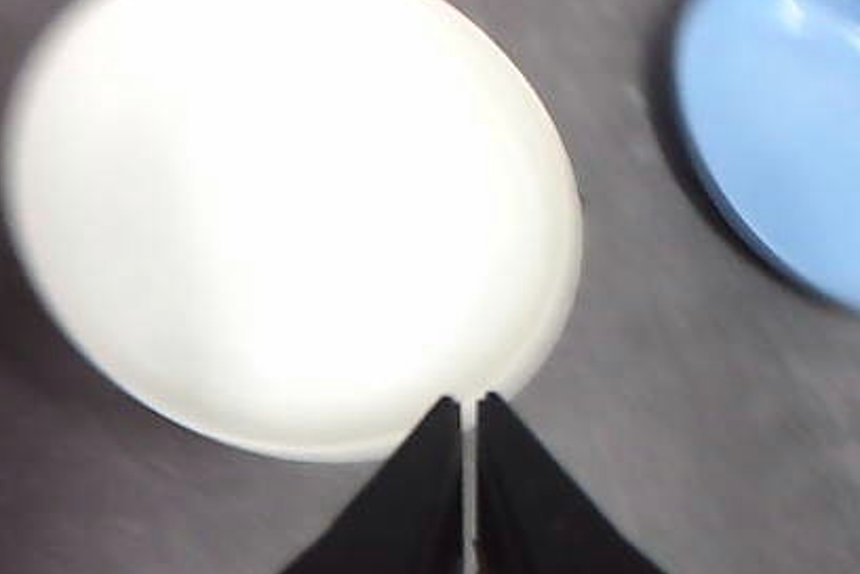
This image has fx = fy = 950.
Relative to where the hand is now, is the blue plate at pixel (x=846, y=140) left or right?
right

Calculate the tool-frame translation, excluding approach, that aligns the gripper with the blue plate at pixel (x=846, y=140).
right by 193 millimeters / down by 78 millimeters

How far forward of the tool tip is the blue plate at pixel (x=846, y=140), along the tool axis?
371 millimeters

